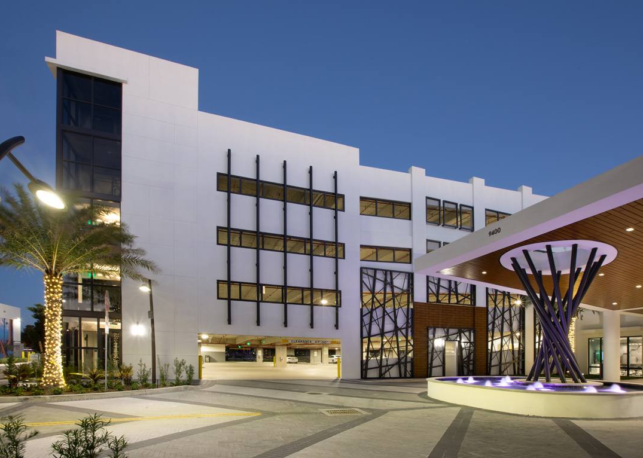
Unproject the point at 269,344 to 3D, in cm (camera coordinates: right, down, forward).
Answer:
(-517, 1156, 4797)

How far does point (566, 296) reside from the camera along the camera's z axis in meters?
17.7

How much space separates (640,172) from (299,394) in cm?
1484

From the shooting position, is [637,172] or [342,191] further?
[342,191]

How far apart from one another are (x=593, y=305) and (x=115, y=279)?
90.4 feet

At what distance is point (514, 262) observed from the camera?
59.0 feet

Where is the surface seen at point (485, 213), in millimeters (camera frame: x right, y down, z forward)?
(12631, -1214, 36274)

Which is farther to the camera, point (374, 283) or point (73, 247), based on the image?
point (374, 283)

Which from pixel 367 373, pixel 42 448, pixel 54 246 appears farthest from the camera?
pixel 367 373

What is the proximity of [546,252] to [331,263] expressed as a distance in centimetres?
1542

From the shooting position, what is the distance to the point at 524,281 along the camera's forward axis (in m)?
18.2

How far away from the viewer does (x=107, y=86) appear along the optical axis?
26316 millimetres

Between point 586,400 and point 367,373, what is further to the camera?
point 367,373

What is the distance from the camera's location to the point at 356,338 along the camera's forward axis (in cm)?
3031

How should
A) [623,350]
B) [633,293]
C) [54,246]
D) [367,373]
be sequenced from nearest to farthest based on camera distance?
1. [54,246]
2. [633,293]
3. [367,373]
4. [623,350]

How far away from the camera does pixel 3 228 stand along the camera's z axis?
17.7m

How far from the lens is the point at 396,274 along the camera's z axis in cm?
3184

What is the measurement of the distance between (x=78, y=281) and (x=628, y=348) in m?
39.3

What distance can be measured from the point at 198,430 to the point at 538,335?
32.2m

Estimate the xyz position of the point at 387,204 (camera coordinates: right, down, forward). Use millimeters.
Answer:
(4599, -1713, 32864)

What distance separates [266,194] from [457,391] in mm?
17035

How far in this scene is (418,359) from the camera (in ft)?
103

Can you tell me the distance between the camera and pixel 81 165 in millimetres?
24893
